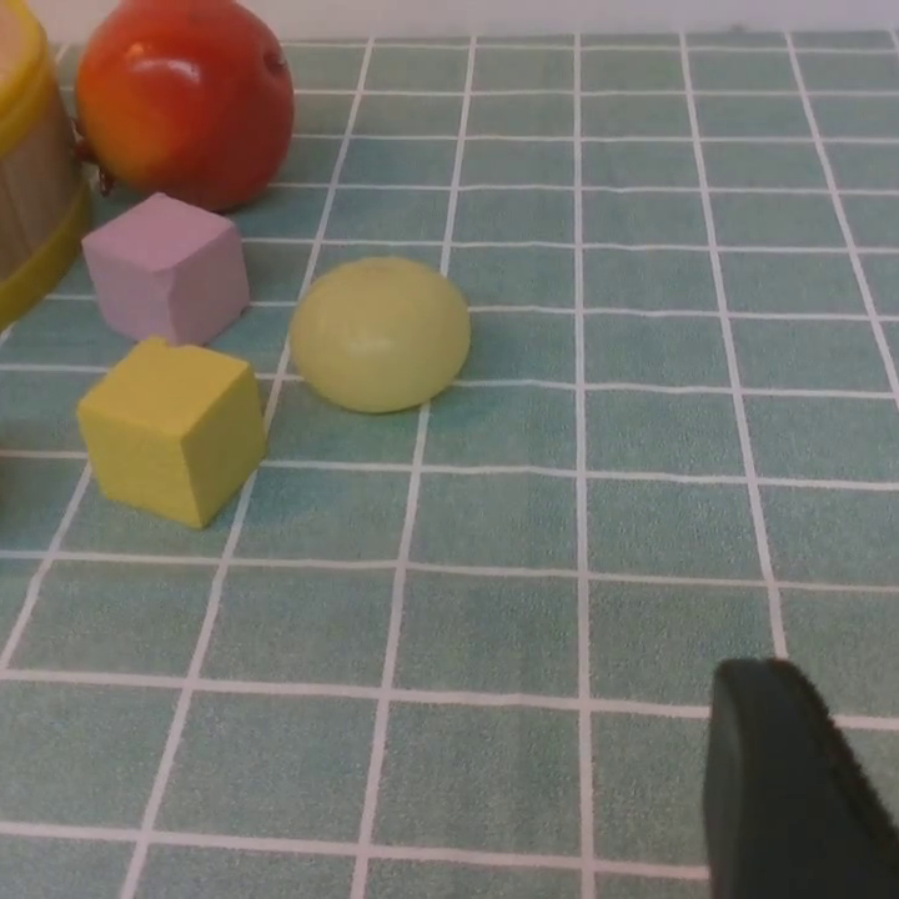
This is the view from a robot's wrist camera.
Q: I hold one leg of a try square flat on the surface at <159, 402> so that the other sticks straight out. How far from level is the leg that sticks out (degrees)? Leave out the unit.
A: 89
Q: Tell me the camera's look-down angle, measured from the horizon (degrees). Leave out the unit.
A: 44
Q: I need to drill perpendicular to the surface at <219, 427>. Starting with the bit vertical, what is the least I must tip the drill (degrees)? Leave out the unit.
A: 87
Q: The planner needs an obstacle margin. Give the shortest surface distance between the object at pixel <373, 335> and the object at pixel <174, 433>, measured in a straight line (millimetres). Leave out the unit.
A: 19
